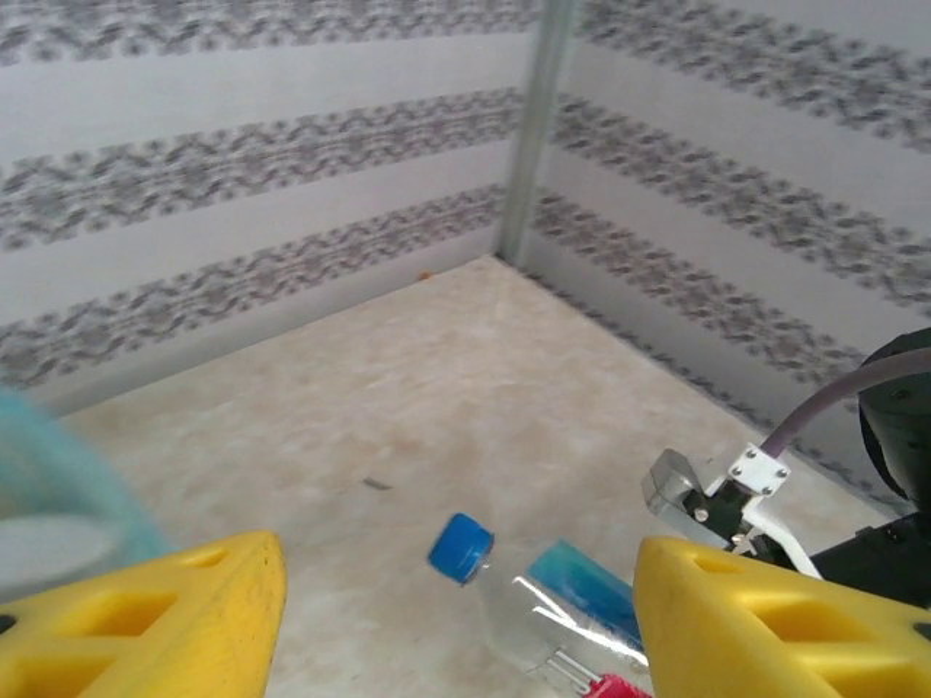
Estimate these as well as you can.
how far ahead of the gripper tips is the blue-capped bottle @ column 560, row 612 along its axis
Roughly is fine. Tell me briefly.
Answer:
Approximately 5 inches.
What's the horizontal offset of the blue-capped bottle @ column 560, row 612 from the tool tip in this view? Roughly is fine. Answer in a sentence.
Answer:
It's 2 inches right.
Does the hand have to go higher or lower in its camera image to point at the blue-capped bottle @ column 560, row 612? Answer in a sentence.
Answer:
That's a move down.
